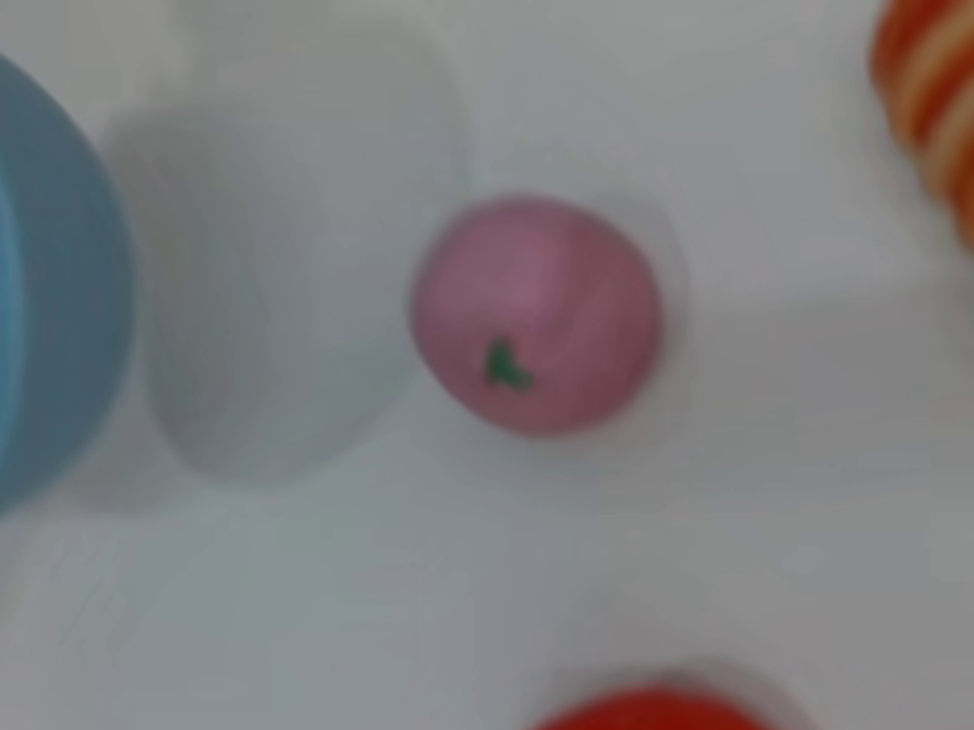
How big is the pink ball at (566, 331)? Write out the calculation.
Physical span ≈ 6.3 cm
Opposite edges: (426, 261), (648, 372)
Apparent span = √((648 - 426)² + (372 - 261)²) = 248 px
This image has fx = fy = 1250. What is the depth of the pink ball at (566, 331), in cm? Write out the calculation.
Distance from the camera = focal length × physical span / apparent span = 1250 × 6.3 / 248 = 31.8 cm
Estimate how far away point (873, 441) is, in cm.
29.6
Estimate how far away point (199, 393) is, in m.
0.435
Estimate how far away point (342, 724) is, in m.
0.372
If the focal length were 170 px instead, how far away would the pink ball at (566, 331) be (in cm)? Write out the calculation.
Distance from the camera = focal length × physical span / apparent span = 170 × 6.3 / 248 = 4.3 cm
